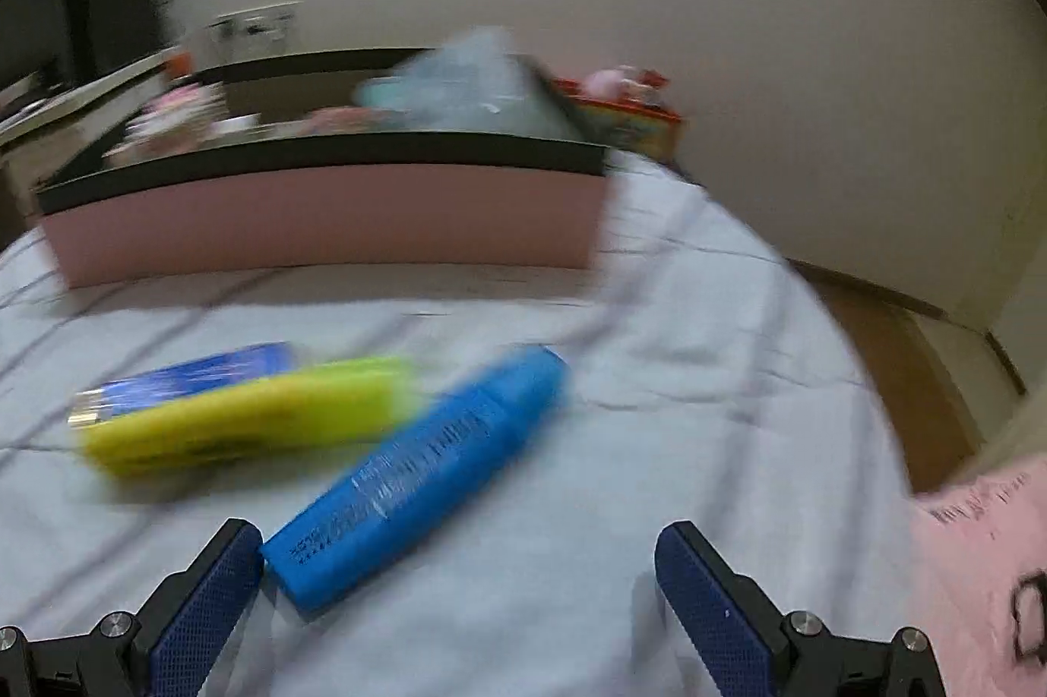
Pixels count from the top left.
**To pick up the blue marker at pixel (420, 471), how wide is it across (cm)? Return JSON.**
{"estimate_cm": 2.5}

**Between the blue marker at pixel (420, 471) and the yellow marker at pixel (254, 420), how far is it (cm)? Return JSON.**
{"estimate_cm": 4.9}

